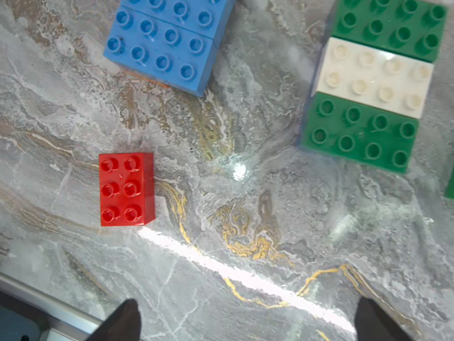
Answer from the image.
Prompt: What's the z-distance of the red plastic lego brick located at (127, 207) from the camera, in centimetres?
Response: approximately 18.7 centimetres

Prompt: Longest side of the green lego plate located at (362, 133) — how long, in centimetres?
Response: approximately 6.5 centimetres

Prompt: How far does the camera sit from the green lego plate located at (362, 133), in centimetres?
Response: approximately 16.3 centimetres

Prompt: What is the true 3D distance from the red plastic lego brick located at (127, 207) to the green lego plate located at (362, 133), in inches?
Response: approximately 6.3 inches

